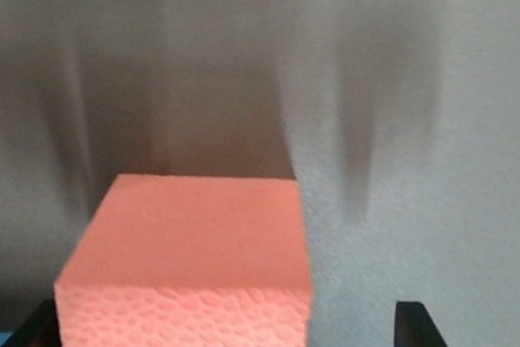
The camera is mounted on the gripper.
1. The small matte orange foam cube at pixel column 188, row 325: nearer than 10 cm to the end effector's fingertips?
yes
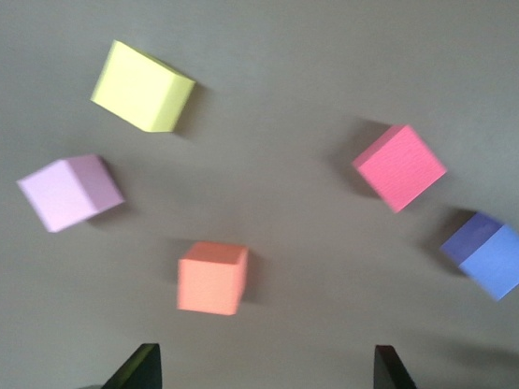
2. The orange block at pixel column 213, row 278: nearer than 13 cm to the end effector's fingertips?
no
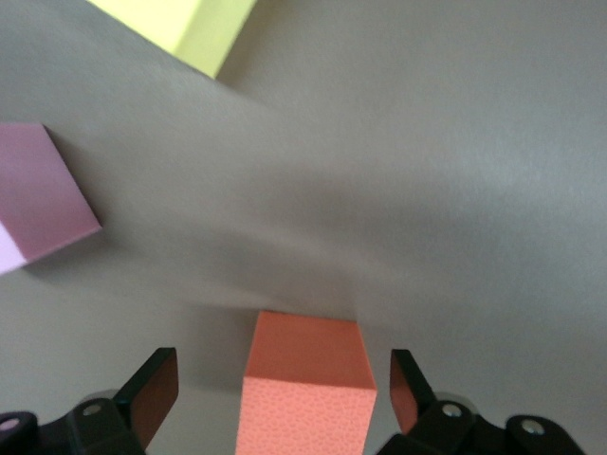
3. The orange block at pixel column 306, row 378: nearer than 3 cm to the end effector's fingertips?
yes
